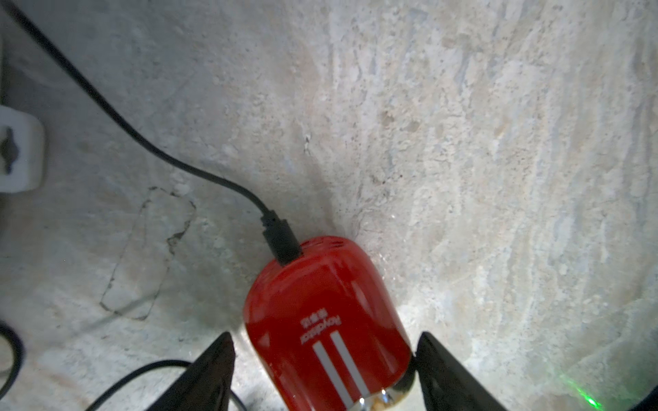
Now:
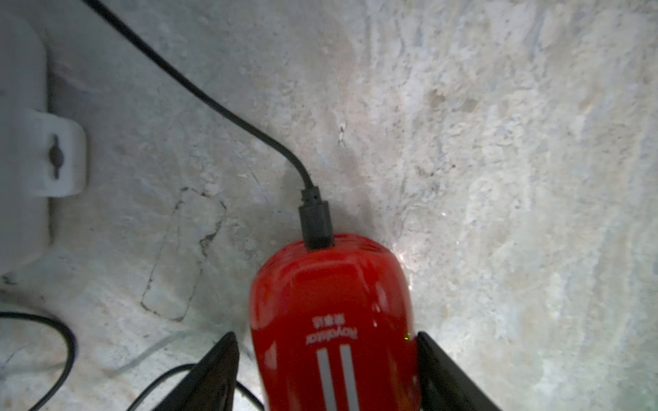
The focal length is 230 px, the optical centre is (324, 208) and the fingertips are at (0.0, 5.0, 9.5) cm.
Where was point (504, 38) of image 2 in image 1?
[439, 74]
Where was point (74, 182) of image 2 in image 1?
[29, 177]
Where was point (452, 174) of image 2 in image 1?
[400, 183]
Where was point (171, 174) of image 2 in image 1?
[139, 173]
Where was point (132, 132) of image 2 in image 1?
[97, 130]
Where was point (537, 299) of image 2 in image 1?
[467, 288]
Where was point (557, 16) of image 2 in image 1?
[477, 62]
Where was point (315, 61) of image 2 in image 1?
[284, 78]
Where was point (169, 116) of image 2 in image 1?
[139, 117]
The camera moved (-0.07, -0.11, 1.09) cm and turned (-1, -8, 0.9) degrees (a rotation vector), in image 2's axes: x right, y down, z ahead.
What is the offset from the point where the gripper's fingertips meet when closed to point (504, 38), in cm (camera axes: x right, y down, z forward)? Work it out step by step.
In image 1: (439, 74)
Lens distortion: small
With the camera's turn undone = (439, 74) rotated by (1, 8, -0.9) degrees = (482, 54)
Shift in x = 482 − 504 = -22 px
Pixels from centre = 482 − 324 = 158 px
Depth = (focal length × move right − pixels from centre × move ahead) / shift = (230 × (-0.07) − 158 × 1.09) / (-22) = (-16.1 − 172.22) / (-22) = -188.32 / (-22) = 8.6 cm
Right of the camera ≈ 6.7 cm
Down from the camera ≈ -6.0 cm
Offset = (right, down, depth) − fingertips = (6.7, -6.0, 8.6) − (0.0, 5.0, 9.5) = (6.7, -11.0, -0.9) cm
Would the fingertips close on that exact spot? no
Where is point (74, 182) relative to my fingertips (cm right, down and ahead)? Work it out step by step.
In image 1: (29, 177)
Lens distortion: small
With the camera's turn undone = (29, 177) rotated by (1, 8, -0.9) degrees = (101, 181)
Shift in x = 101 − 74 = 27 px
Pixels from centre = 101 − 324 = -223 px
Depth = (focal length × move right − pixels from centre × move ahead) / shift = (230 × (-0.07) − (-223) × 1.09) / 27 = (-16.1 − (-243.07)) / 27 = 226.97 / 27 = 8.4 cm
Right of the camera = (x − centre x) × depth / focal length = (74 − 324) × 8.4 / 230 = -9.1 cm
Down from the camera = (y − centre y) × depth / focal length = (182 − 208) × 8.4 / 230 = -0.9 cm
Offset = (right, down, depth) − fingertips = (-9.1, -0.9, 8.4) − (0.0, 5.0, 9.5) = (-9.1, -5.9, -1.1) cm
Would the fingertips close on that exact spot? no
